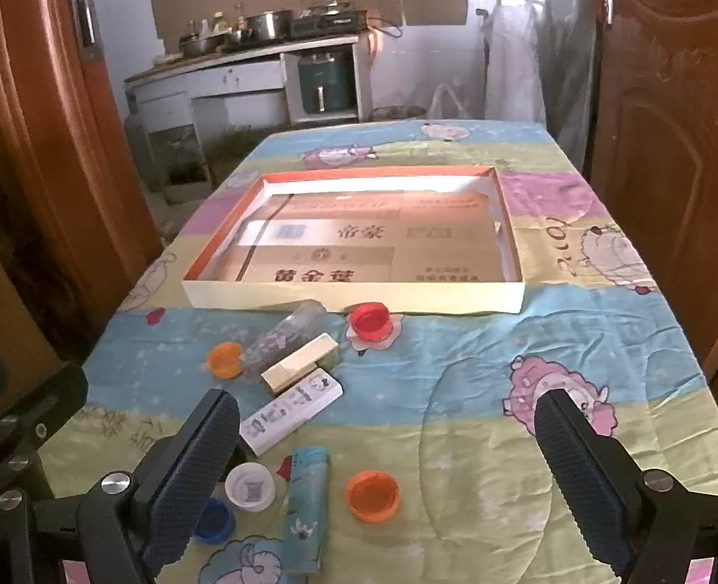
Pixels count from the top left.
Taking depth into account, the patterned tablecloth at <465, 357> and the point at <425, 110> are 202 cm apart.
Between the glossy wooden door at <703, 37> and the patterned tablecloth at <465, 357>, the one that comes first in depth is the patterned tablecloth.
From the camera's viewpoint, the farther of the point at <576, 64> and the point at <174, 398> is the point at <576, 64>.
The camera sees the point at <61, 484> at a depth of 24 cm.
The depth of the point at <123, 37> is 201 cm.
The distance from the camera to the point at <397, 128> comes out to 72 cm.
